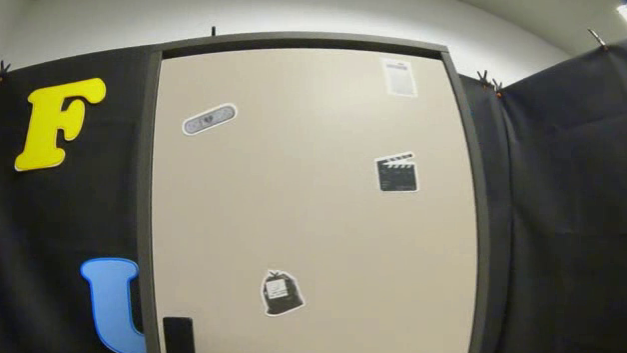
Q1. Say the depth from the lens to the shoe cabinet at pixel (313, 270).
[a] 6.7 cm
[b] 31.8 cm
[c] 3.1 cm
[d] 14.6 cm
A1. b

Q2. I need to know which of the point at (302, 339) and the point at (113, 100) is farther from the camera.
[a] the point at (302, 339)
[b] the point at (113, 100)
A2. b

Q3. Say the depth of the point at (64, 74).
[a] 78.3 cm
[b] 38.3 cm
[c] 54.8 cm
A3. a

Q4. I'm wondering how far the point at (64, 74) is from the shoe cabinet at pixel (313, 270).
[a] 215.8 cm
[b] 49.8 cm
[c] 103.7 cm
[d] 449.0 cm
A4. c

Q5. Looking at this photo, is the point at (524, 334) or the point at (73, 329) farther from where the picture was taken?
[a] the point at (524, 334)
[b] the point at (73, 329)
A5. a

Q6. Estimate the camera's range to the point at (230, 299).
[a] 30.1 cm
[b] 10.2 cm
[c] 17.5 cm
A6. a

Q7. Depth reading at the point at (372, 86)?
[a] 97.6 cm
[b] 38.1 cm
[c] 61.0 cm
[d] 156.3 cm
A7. b

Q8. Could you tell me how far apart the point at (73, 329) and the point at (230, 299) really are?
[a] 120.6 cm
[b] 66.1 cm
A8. b

